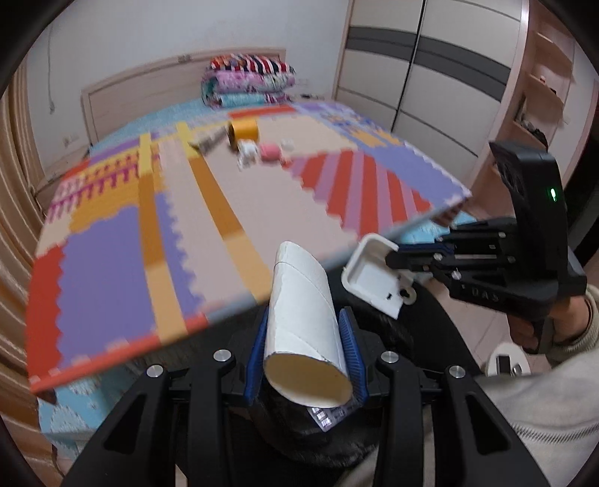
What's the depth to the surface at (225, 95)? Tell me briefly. Somewhere near 1250 mm.
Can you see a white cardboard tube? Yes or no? Yes.
